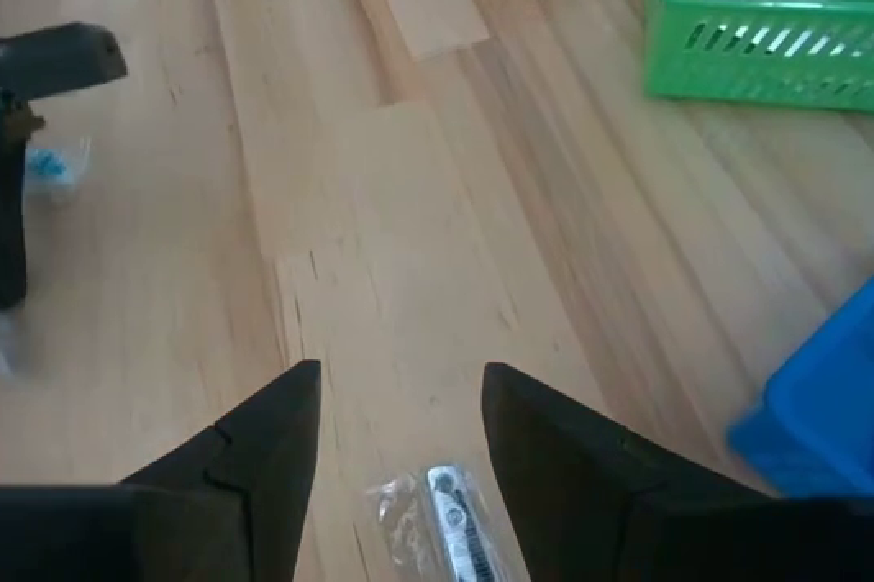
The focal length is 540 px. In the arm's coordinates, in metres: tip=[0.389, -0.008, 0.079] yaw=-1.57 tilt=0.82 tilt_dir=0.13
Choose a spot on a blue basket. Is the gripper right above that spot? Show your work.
Blue basket: at (812, 440)
Where the gripper would land: (428, 450)
Gap right in the image: about 0.093 m
Gap up in the image: about -0.008 m
Image right, in the arm's axes = (cos(yaw), sin(yaw)) = (cos(-1.57), sin(-1.57)) = (0.001, -1.000)
Image up, in the arm's axes = (-sin(yaw), cos(yaw)) = (1.000, 0.001)
Move = gap right * image right + gap up * image up = 0.093 * (0.001, -1.000) + (-0.008) * (1.000, 0.001) = (-0.008, -0.093) m
Goal = tip + move = (0.389, -0.008) + (-0.008, -0.093) = (0.381, -0.101) m
Distance to move = sqrt((-0.008)^2 + (-0.093)^2) = 0.093 m
Lined up (within 0.02 m)? 0.093 >= 0.02, so no
